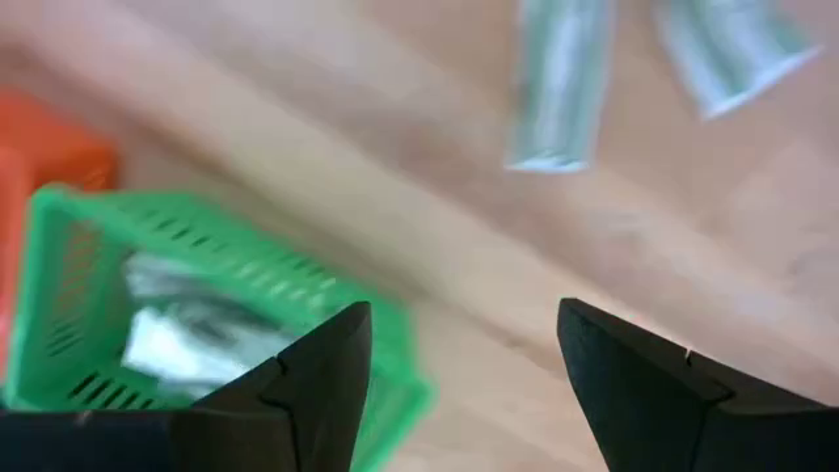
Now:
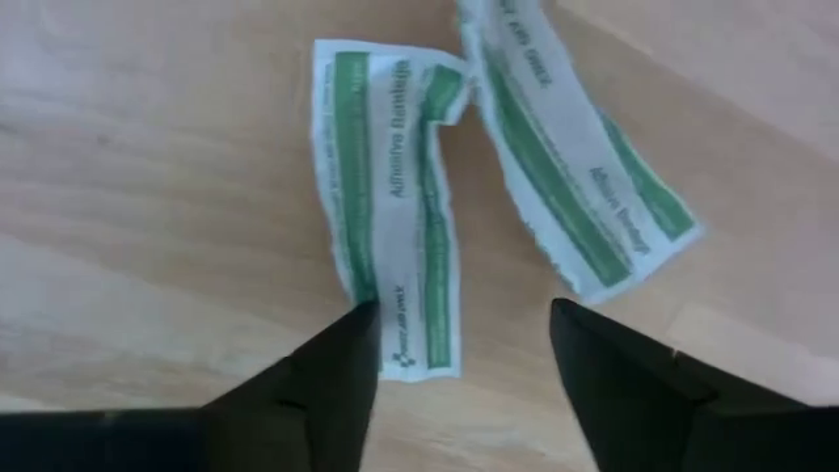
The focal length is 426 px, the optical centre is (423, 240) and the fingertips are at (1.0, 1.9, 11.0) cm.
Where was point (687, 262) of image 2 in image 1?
[790, 88]
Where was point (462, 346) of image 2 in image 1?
[599, 131]
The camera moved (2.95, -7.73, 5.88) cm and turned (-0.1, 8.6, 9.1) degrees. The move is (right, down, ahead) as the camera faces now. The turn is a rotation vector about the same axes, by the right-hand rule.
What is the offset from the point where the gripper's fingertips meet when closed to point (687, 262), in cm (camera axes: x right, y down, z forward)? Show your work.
Same point in image 1: (790, 88)
Lens distortion: small
Corrected for the turn = (790, 88) rotated by (0.1, -8.6, -9.1) degrees = (667, 57)
Disparity in y = 57 − 262 = -205 px
Pixels from centre = 57 − 240 = -183 px
Depth = (focal length × move down − pixels from centre × move ahead) ÷ disparity = (426 × (-7.73) − (-183) × 5.88) ÷ (-205) = (-3292.98 − (-1076.04)) ÷ (-205) = -2216.94 ÷ (-205) = 10.8 cm
Right of the camera = (x − centre x) × depth ÷ focal length = (687 − 423) × 10.8 ÷ 426 = 6.7 cm
Down from the camera = (y − centre y) × depth ÷ focal length = (262 − 240) × 10.8 ÷ 426 = 0.6 cm
From the fingertips = (right, down, depth) − fingertips = (6.7, 0.6, 10.8) − (1.0, 1.9, 11.0) = (5.7, -1.3, -0.2) cm
If I closed now, would that point be between the fingertips? no
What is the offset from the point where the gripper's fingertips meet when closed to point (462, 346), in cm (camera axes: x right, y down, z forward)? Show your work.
Same point in image 1: (599, 131)
Lens distortion: small
Corrected for the turn = (599, 131) rotated by (0.1, -8.6, -9.1) degrees = (510, 115)
Disparity in y = 115 − 346 = -231 px
Pixels from centre = 115 − 240 = -125 px
Depth = (focal length × move down − pixels from centre × move ahead) ÷ disparity = (426 × (-7.73) − (-125) × 5.88) ÷ (-231) = (-3292.98 − (-735)) ÷ (-231) = -2557.98 ÷ (-231) = 11.1 cm
Right of the camera = (x − centre x) × depth ÷ focal length = (462 − 423) × 11.1 ÷ 426 = 1.0 cm
Down from the camera = (y − centre y) × depth ÷ focal length = (346 − 240) × 11.1 ÷ 426 = 2.8 cm
From the fingertips = (right, down, depth) − fingertips = (1.0, 2.8, 11.1) − (1.0, 1.9, 11.0) = (0.0, 0.9, 0.1) cm
If I closed now, would that point be between the fingertips? yes
